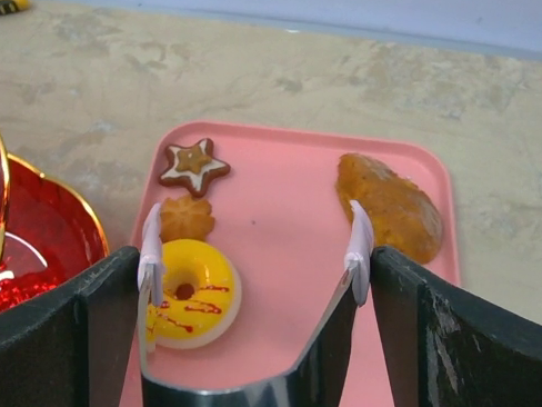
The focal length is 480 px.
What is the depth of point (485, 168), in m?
0.376
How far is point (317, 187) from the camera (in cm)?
36.3
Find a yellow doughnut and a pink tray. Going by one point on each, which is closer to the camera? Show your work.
Yellow doughnut: at (191, 318), depth ~ 28.0 cm
Pink tray: at (280, 232), depth ~ 34.3 cm
Compare the depths: 28.0 < 34.3
Closer: yellow doughnut
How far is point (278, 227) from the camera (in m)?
0.345
